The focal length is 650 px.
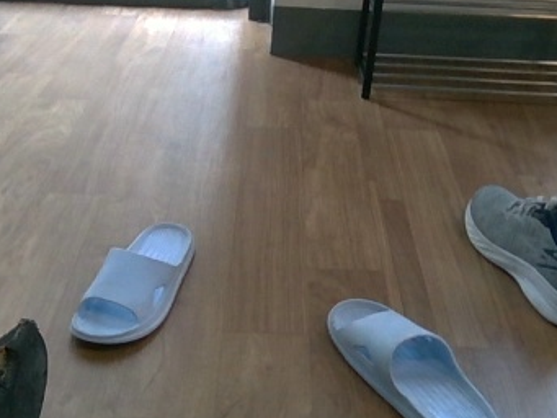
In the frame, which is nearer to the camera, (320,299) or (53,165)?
(320,299)

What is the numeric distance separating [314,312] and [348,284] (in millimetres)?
71

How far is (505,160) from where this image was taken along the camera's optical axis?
3.741 feet

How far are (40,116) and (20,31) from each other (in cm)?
54.7

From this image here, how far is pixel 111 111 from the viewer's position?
1.26 m

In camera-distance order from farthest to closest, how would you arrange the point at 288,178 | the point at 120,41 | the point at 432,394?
1. the point at 120,41
2. the point at 288,178
3. the point at 432,394

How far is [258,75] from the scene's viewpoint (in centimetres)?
143.2

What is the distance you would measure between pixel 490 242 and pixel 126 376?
0.51m

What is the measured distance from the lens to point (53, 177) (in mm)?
1042

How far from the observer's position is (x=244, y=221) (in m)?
0.96

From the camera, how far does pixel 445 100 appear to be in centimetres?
134.8

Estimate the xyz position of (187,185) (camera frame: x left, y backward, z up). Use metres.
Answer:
(0.146, -1.036, 0.038)

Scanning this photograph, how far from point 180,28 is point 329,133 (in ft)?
2.23

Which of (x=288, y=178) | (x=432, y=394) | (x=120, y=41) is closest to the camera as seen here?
(x=432, y=394)

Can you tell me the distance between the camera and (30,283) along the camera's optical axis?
0.82 meters

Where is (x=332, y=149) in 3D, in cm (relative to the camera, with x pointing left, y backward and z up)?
(-9.3, -115.3, 10.5)

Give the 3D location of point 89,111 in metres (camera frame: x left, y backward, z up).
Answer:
(0.370, -1.255, 0.190)

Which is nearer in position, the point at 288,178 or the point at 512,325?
the point at 512,325

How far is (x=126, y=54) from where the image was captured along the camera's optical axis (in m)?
1.52

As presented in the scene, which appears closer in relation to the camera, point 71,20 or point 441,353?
point 441,353

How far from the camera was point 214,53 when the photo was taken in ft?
5.07

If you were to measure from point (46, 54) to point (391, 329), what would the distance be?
113.7 cm

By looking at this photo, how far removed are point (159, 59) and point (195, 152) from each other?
47.2 cm
